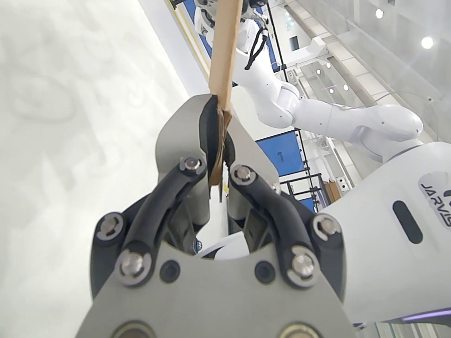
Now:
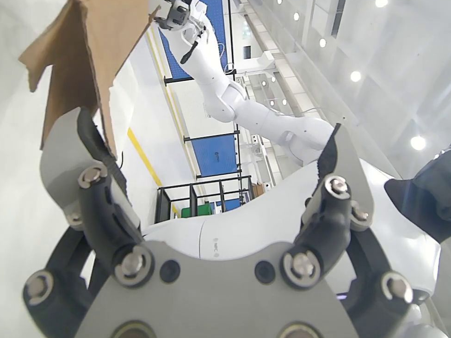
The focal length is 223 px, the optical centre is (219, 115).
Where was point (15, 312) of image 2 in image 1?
hidden
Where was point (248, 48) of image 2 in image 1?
[294, 39]
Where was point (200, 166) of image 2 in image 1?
hidden
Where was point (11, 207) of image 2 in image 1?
hidden
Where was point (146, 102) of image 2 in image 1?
hidden
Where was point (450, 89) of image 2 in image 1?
out of view
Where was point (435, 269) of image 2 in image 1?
out of view
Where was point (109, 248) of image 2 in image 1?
on the gripper
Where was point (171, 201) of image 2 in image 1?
hidden
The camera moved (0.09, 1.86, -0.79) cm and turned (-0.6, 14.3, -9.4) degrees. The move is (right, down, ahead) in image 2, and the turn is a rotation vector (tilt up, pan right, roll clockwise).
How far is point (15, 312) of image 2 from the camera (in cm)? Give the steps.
Match in image 1: hidden, so can't triangulate
Depth by eye ≈ 19.9 cm
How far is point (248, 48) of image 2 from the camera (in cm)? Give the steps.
Match in image 1: (294, 39)
Lens distortion: small
With the camera's turn undone = (294, 39) rotated by (0.6, -14.3, 9.4) degrees = (247, 49)
Parallax in x = 247 − 248 = -1 px, too small to triangulate
Depth by eye ≈ 620.1 cm
